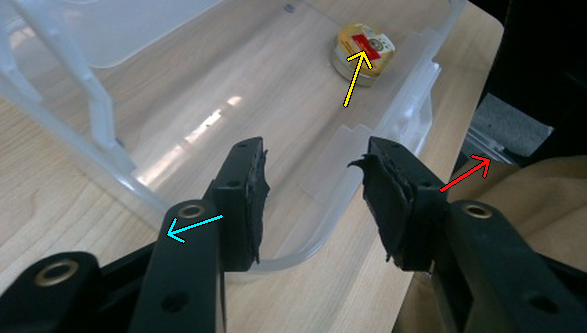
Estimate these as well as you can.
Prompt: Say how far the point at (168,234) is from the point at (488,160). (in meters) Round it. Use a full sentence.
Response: The point at (168,234) and the point at (488,160) sit about 0.43 metres from each other.

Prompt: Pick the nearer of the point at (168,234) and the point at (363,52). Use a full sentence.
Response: Between the point at (168,234) and the point at (363,52), the lens is nearest to the point at (168,234).

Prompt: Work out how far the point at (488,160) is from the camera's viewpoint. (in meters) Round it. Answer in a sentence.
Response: The distance from the camera to the point at (488,160) comes out to 0.39 metres.

